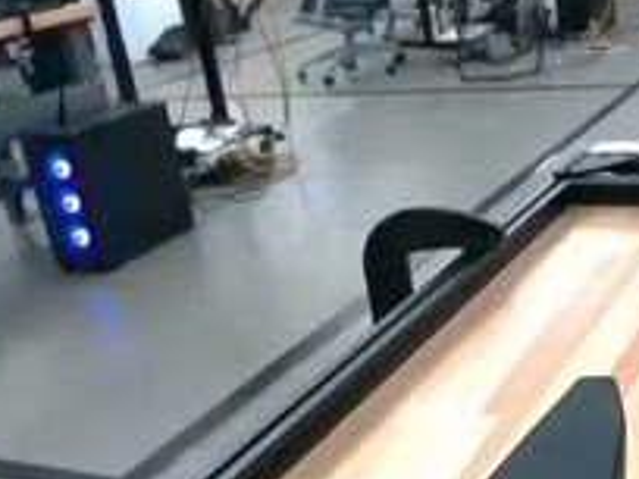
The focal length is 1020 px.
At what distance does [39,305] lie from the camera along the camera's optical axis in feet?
11.495

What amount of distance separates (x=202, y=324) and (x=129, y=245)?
2.305 ft

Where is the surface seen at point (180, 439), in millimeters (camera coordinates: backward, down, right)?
(-2450, 458, -301)

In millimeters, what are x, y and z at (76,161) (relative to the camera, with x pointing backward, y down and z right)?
(-3512, -248, -740)

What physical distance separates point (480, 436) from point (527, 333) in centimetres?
11.4

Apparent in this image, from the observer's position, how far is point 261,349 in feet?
9.295

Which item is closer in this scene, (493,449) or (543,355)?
(493,449)

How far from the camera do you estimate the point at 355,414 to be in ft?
1.788

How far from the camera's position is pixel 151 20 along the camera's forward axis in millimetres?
5190

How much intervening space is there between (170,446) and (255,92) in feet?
10.639

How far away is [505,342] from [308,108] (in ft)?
15.785

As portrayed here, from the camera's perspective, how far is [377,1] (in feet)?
18.430

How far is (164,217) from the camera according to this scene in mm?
3785

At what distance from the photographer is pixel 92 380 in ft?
9.383

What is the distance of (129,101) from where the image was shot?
395.1 cm

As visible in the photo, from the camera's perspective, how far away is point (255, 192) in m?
4.285

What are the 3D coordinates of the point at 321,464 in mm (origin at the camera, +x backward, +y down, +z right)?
(-503, 109, 3)

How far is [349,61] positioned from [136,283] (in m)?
2.597

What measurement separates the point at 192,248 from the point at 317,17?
2404mm
